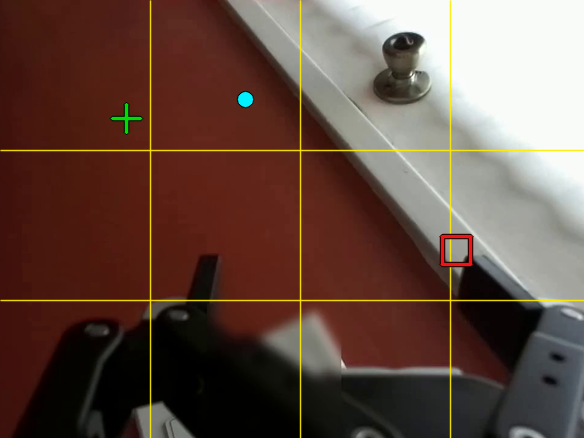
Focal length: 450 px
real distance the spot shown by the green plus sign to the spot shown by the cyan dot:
155mm
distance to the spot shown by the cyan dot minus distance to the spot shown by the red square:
158mm
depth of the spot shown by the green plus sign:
559mm
